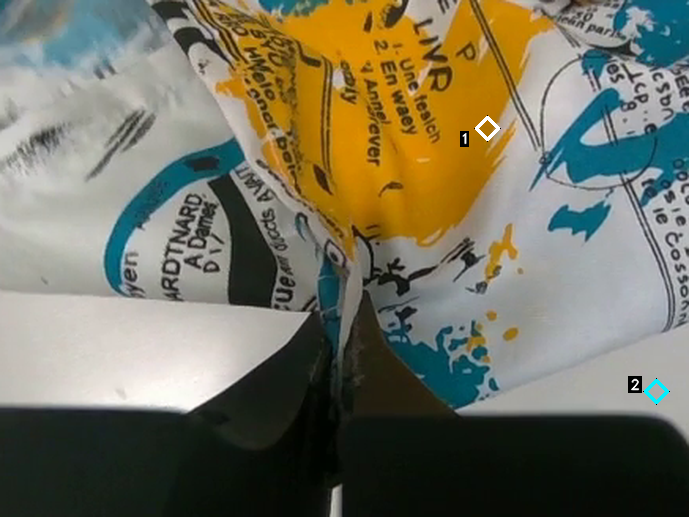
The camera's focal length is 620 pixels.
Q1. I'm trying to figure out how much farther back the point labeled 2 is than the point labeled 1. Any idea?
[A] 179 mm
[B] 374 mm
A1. [B] 374 mm

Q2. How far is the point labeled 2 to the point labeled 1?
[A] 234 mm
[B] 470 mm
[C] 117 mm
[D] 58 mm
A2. [B] 470 mm

